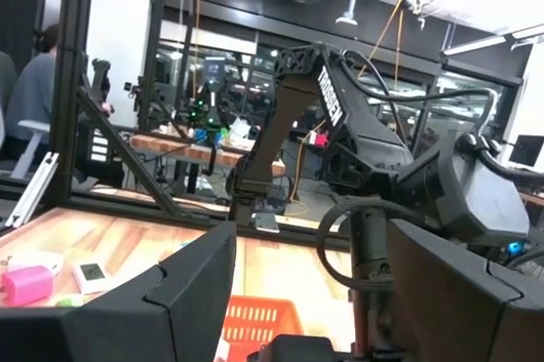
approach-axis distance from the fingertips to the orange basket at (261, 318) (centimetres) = 21.4
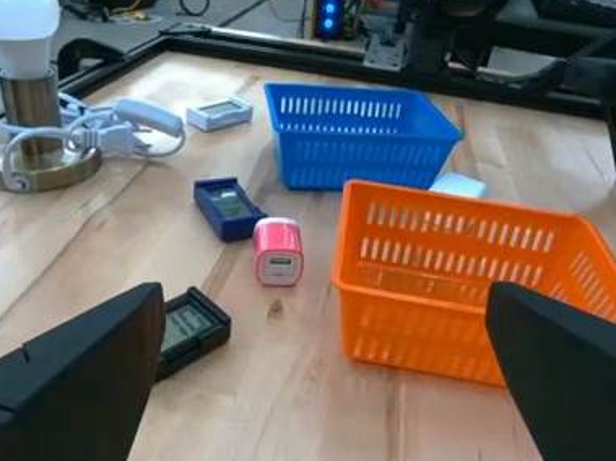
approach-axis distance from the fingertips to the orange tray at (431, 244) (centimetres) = 20.4
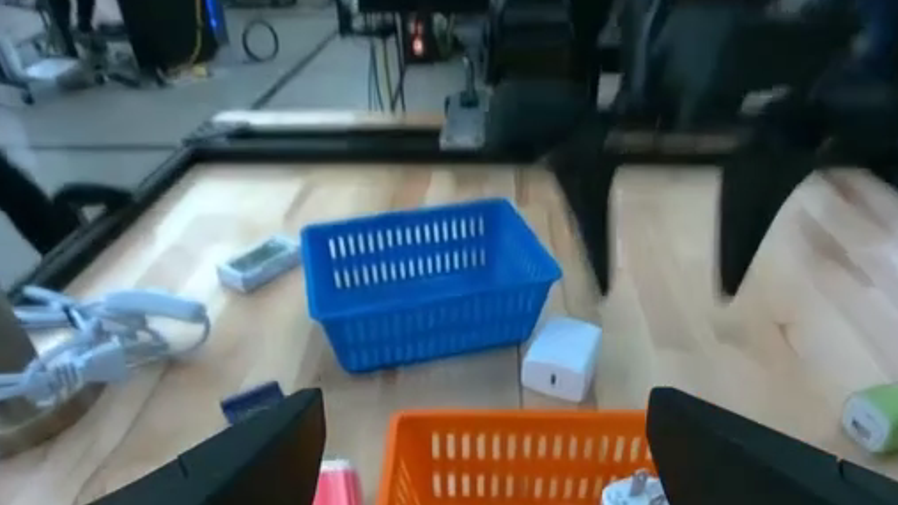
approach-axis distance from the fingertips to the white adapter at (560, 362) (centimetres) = 20.4
